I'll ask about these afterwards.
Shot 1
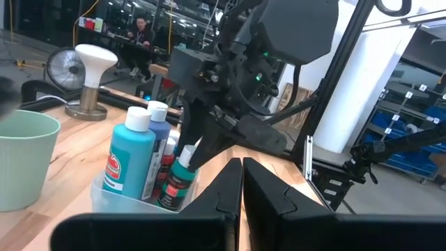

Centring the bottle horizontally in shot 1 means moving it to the right.
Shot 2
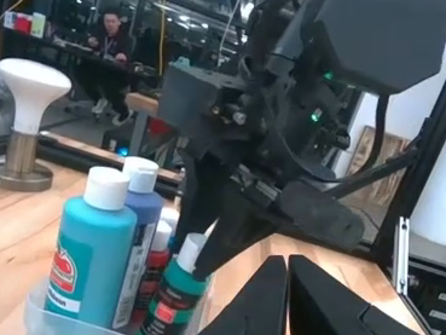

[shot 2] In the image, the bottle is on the left.
